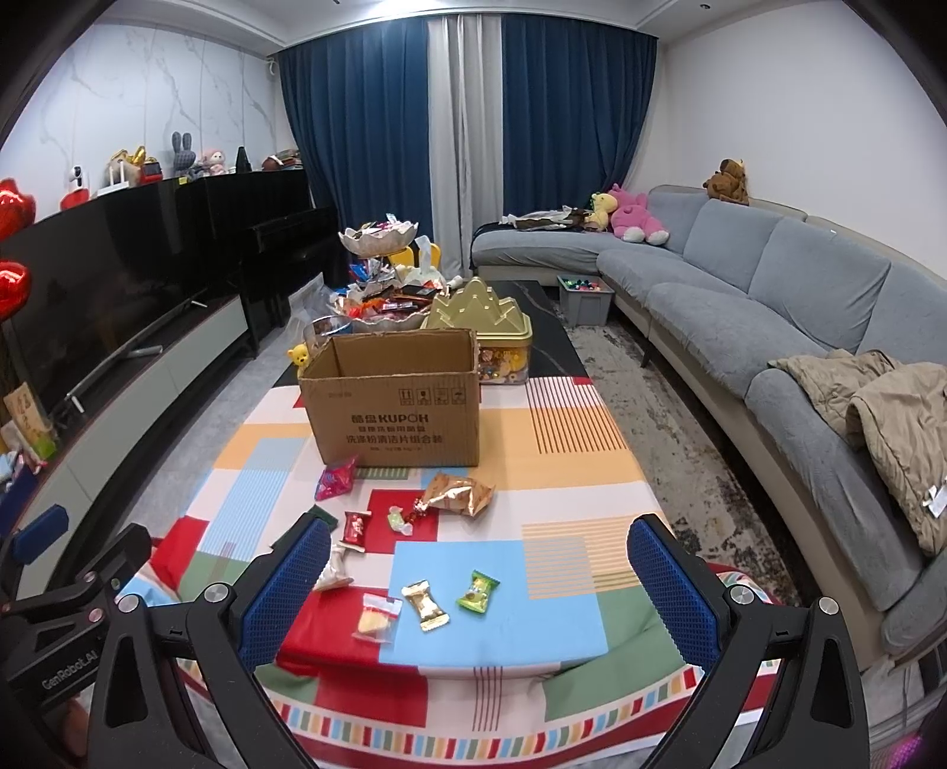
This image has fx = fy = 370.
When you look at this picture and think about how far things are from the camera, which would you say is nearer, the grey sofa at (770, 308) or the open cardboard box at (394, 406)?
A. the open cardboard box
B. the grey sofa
A. the open cardboard box
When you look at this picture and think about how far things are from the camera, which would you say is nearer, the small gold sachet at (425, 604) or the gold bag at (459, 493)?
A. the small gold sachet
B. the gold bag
A. the small gold sachet
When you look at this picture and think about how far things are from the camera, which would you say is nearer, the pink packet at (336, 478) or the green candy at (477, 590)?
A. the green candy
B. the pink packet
A. the green candy
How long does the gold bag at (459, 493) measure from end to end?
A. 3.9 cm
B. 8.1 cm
B. 8.1 cm
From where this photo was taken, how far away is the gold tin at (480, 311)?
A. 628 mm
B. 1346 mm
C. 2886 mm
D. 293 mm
A. 628 mm
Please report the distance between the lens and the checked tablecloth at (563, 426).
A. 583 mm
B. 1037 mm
A. 583 mm
